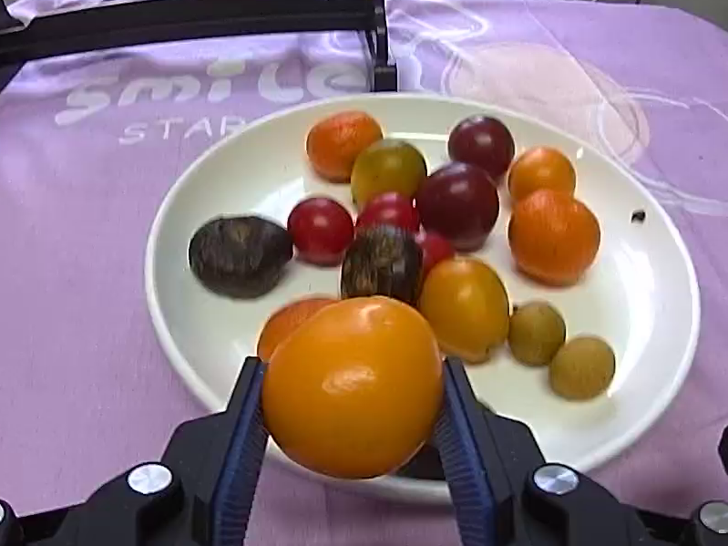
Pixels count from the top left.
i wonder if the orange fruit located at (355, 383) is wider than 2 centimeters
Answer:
Yep
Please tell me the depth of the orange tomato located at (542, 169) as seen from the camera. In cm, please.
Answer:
28.3 centimeters
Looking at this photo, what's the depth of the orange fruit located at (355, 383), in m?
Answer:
0.098 meters
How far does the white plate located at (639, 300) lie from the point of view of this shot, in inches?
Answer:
9.7 inches
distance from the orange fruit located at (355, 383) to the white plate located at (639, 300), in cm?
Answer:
20.3 centimeters
